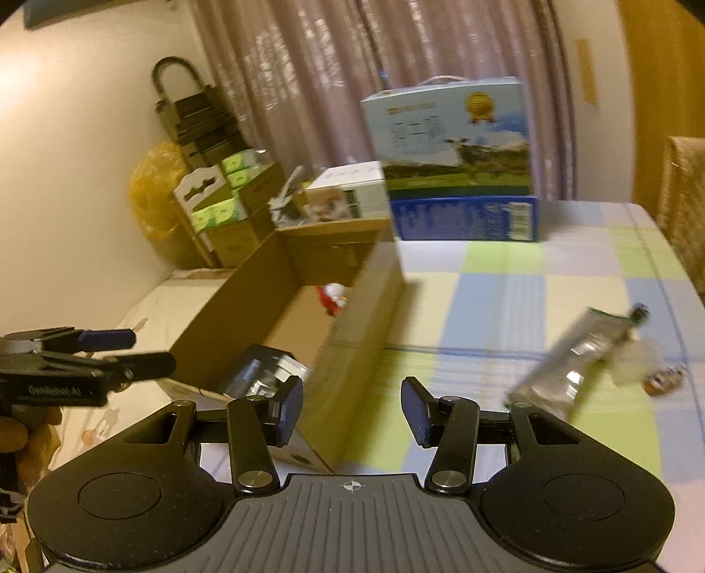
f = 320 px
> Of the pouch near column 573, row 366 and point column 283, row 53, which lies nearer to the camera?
The pouch near column 573, row 366.
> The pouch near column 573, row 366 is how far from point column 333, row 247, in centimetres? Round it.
About 40 centimetres.
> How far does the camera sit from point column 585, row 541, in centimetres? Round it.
About 3 centimetres.
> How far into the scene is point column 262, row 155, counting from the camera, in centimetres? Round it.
About 147 centimetres.
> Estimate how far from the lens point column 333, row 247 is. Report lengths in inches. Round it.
About 21 inches.
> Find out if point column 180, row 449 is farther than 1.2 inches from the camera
Yes.
